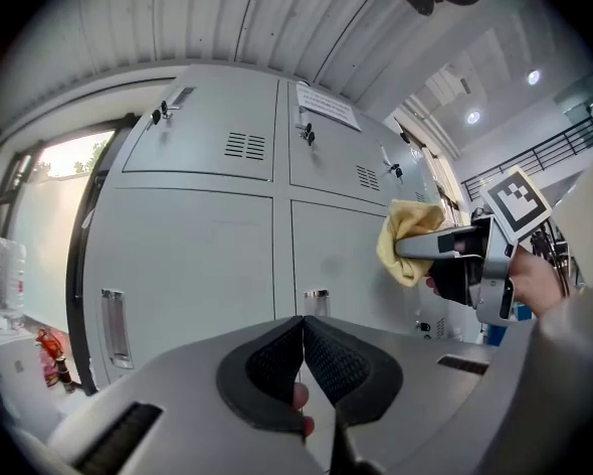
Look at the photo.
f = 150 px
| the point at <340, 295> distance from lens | 23.1cm |
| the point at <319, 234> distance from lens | 24.6cm |
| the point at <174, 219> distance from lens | 17.2cm |
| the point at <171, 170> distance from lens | 18.4cm |
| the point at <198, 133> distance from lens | 21.4cm |
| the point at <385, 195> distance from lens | 35.4cm |
